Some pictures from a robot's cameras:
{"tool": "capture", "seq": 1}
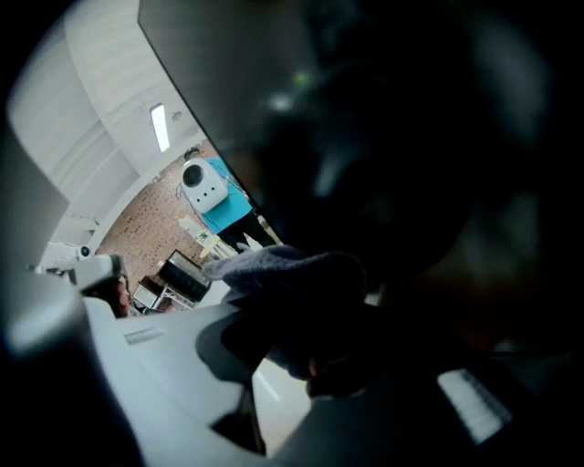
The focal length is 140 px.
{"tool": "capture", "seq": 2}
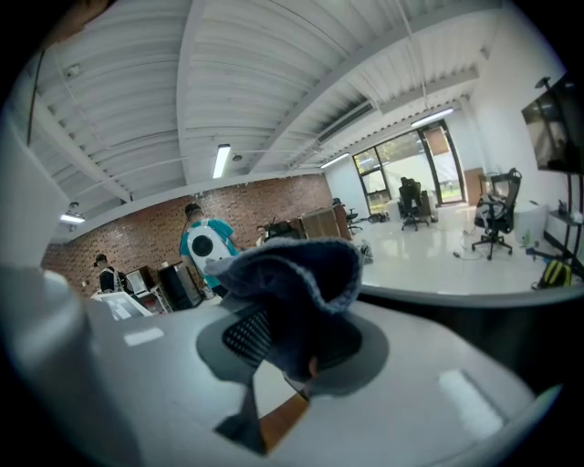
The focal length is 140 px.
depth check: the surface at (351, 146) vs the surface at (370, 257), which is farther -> surface at (351, 146)
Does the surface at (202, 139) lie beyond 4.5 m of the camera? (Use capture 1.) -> no
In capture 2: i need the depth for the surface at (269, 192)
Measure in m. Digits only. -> 4.00
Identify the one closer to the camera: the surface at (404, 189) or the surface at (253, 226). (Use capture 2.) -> surface at (404, 189)
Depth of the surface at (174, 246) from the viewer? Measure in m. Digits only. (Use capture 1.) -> 2.46
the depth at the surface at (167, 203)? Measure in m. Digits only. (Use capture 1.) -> 2.34
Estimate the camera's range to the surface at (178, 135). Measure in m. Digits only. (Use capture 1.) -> 2.25
